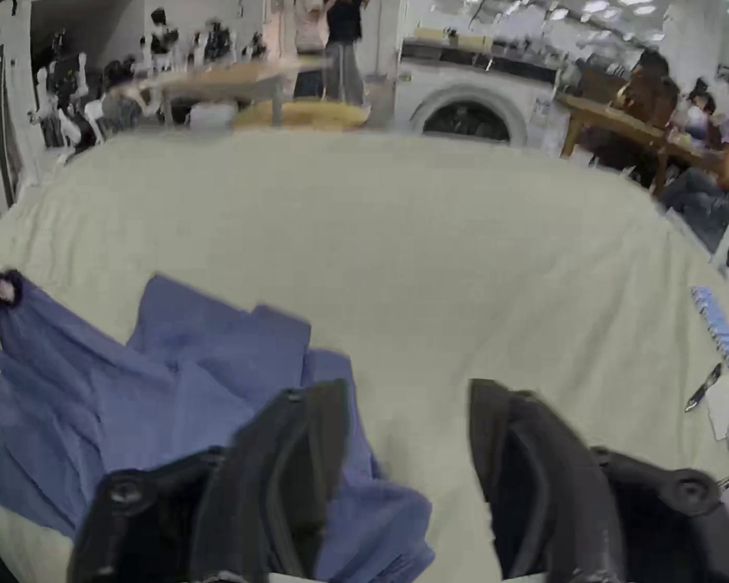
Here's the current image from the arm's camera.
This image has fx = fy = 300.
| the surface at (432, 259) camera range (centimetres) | 33.6 |
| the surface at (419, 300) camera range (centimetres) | 29.2 |
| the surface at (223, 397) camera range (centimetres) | 18.1 |
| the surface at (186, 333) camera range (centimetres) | 23.5 |
